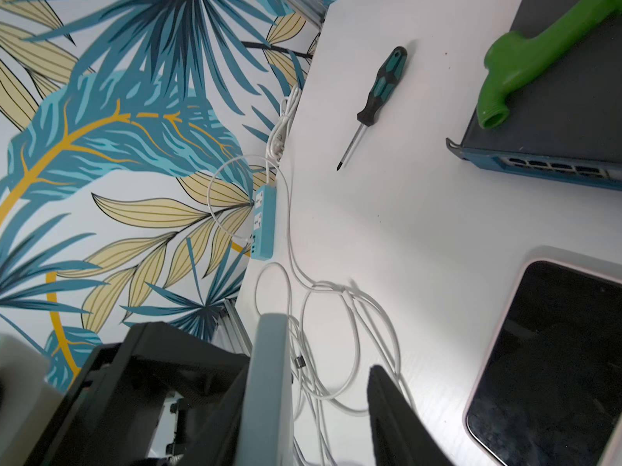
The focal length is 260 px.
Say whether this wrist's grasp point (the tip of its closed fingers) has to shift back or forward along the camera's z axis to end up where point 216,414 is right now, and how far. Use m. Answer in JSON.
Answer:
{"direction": "back", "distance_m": 0.024}

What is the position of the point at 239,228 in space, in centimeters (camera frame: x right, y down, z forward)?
(-19.4, -1.3, 71.2)

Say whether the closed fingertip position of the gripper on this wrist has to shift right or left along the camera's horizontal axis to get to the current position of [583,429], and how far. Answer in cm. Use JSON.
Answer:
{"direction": "right", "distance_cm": 17.6}

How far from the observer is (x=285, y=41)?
627 mm

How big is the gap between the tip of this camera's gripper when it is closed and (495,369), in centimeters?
19.7

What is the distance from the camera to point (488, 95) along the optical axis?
0.203 m

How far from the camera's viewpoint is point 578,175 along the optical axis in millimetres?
190

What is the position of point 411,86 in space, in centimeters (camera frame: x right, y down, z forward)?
(13.5, -18.2, 34.7)

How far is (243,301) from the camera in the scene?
0.651m

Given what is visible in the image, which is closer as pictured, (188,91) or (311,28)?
(188,91)

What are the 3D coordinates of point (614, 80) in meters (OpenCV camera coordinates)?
(0.189, -0.089, 0.161)

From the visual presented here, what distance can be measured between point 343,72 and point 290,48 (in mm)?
240

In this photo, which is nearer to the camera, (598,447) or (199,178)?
(598,447)

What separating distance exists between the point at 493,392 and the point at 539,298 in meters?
0.079

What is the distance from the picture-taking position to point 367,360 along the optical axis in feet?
1.065

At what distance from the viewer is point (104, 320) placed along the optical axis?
24.06 inches

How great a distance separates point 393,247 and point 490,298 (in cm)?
11.4

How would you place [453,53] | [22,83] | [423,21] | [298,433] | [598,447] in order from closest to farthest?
[598,447], [453,53], [423,21], [298,433], [22,83]

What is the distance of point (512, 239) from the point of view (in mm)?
227

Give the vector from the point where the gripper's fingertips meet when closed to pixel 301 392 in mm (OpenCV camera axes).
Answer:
(-16, 181, 313)

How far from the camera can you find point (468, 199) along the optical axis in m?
0.263

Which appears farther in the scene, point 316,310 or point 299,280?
point 299,280

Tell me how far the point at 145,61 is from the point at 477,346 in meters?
0.678

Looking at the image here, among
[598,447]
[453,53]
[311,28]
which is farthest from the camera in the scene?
[311,28]

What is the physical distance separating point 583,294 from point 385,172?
0.229 m

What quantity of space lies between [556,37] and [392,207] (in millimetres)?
198

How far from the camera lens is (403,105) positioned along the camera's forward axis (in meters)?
0.352
